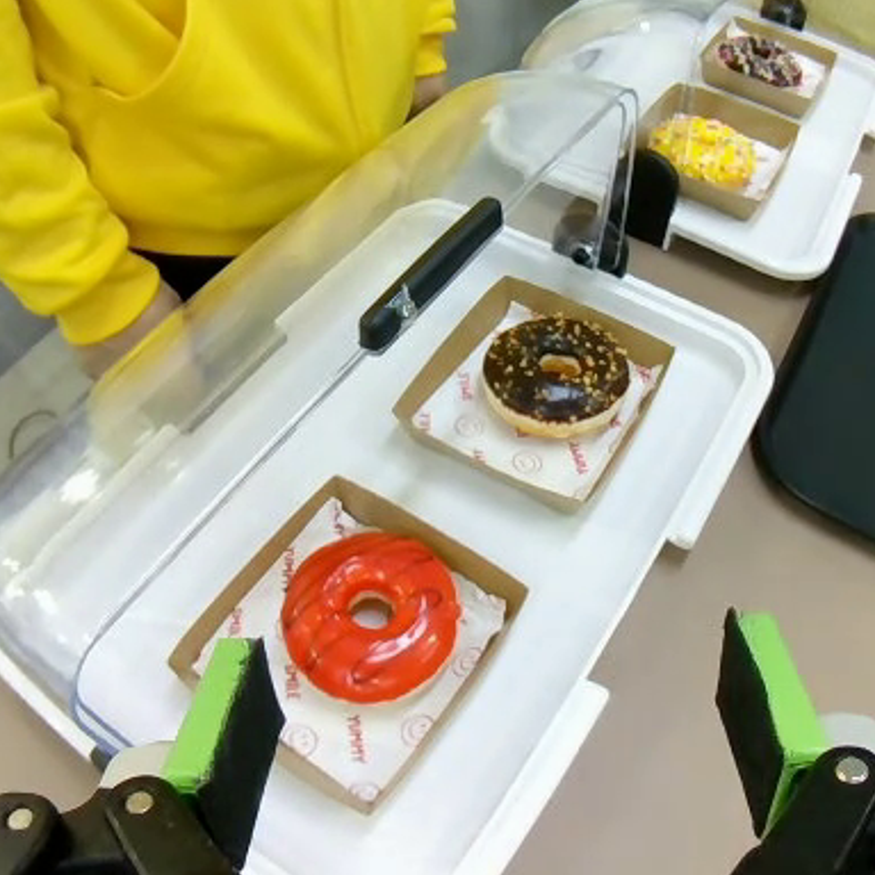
**If the bright yellow hoodie were pushed straight away from the red-iced donut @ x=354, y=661, which way would it move from the camera's view, right or left?**
left

**A tool is carried from the bright yellow hoodie straight over to the red-iced donut. Does it head left or right in the picture?**
right

**In photo terms, if a rope tied to the cardboard holder @ x=648, y=349 is pulled rightwards, does the cardboard holder @ x=648, y=349 move away from the centre or toward the centre?**
away from the centre

**Treating the picture as a map oriented with south at the top, which is further south: the bright yellow hoodie or the red-iced donut?**
the bright yellow hoodie

**If you cropped rows off the bottom of the photo one at a time, which of the bright yellow hoodie or the red-iced donut would disappear first?**
the red-iced donut

